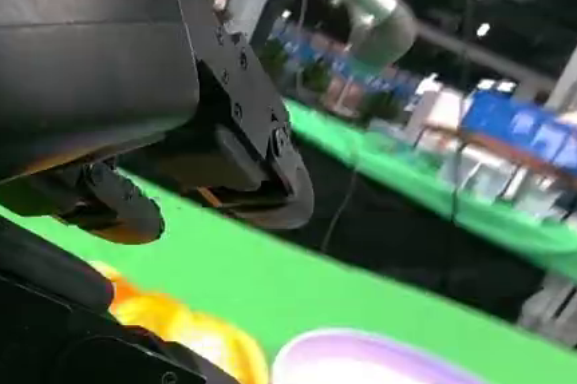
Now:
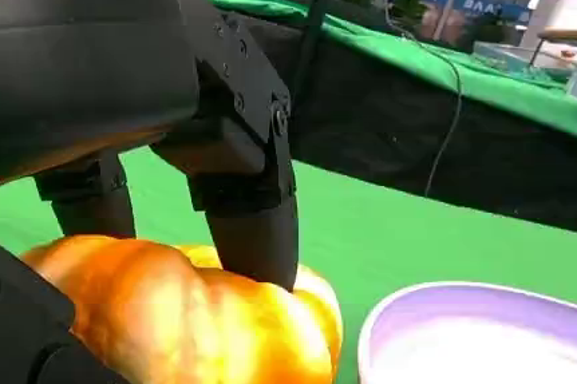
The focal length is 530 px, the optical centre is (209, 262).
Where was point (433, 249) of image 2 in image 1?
[326, 300]
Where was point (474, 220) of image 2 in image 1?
[359, 278]
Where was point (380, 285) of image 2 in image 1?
[284, 326]
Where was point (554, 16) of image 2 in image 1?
[435, 108]
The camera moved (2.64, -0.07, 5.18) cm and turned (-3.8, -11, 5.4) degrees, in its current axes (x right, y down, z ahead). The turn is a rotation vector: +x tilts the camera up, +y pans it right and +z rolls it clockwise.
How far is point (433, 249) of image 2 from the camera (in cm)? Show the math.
Match in image 1: (326, 300)
Lens distortion: small
Corrected for the turn = (326, 300) rotated by (3.8, 11, -5.4) degrees = (440, 249)
Shift in x = 440 - 433 = 7 px, too small to triangulate
Estimated depth ≈ 34.4 cm
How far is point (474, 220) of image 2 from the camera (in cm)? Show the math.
Match in image 1: (359, 278)
Lens distortion: small
Corrected for the turn = (359, 278) rotated by (3.8, 11, -5.4) degrees = (476, 222)
Shift in x = 476 - 474 = 2 px, too small to triangulate
Estimated depth ≈ 42.7 cm
